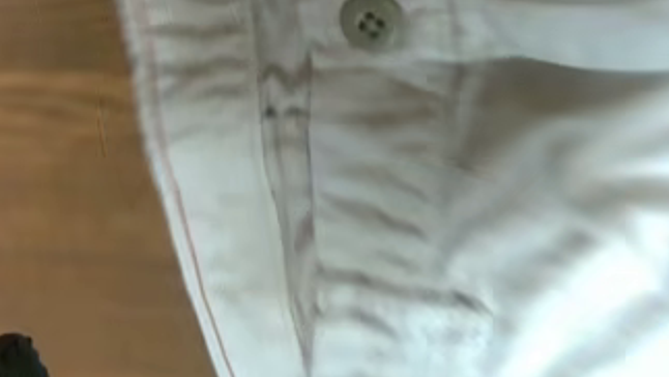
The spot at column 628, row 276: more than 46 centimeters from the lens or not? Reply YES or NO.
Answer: NO
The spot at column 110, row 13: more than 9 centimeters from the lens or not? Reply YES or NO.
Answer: YES
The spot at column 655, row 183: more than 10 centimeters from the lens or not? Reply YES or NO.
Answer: YES
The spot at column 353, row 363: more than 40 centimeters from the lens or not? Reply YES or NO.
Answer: NO
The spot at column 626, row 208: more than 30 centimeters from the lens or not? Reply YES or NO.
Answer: NO
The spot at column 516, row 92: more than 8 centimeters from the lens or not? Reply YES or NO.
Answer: YES
